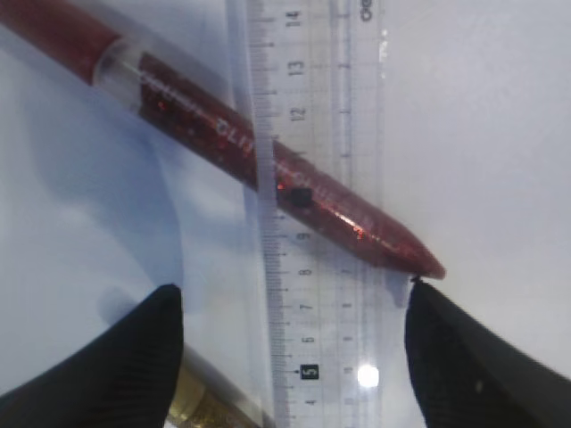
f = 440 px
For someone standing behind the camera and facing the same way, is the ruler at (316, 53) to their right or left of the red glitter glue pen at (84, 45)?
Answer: Right
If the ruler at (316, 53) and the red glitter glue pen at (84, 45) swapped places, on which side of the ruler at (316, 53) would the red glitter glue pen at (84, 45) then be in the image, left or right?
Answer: Right
